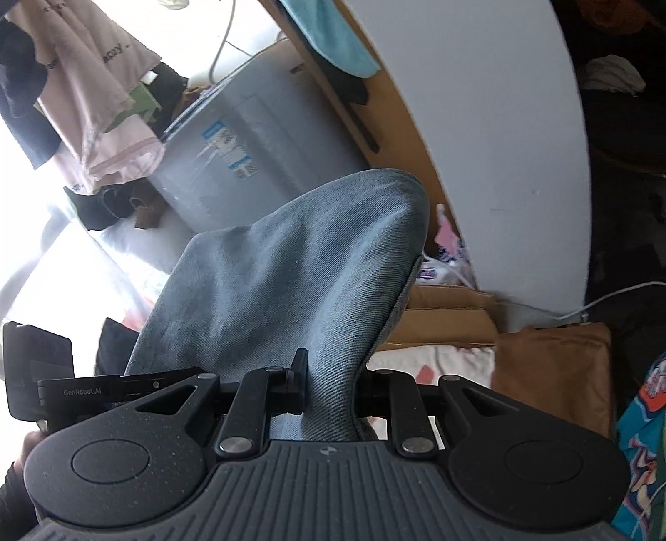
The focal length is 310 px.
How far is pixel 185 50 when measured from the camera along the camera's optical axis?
68.5 cm

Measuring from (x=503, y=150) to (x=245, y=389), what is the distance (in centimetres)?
39.3

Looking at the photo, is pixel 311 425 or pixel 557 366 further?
pixel 557 366

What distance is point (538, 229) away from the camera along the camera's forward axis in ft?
1.27

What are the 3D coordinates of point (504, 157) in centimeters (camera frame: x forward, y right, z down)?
(32.7, 22.0, -15.9)

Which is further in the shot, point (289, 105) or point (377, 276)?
point (289, 105)

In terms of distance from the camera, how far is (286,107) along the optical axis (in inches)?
23.41

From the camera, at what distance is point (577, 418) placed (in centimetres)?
34.7

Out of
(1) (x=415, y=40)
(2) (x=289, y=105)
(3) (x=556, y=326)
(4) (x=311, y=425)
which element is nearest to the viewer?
(4) (x=311, y=425)

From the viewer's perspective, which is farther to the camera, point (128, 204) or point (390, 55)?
point (128, 204)

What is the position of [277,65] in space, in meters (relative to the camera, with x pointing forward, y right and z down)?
(0.596, -0.131, -0.515)

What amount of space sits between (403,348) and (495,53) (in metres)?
0.67

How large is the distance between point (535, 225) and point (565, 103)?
0.20 meters

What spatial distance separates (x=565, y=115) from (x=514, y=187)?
0.13 meters

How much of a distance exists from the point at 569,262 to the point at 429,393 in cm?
50.0

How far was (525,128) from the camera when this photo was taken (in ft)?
0.94

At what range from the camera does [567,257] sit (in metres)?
0.40

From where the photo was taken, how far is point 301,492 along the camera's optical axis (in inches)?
1.59

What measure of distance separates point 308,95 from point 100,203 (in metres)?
0.69

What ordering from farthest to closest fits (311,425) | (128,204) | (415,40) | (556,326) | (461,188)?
(128,204) → (556,326) → (461,188) → (415,40) → (311,425)

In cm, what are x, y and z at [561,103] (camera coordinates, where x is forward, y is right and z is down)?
(23.8, 26.5, -20.6)

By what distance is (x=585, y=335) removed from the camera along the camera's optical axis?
40.9 cm

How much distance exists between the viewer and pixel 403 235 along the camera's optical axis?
0.11 metres
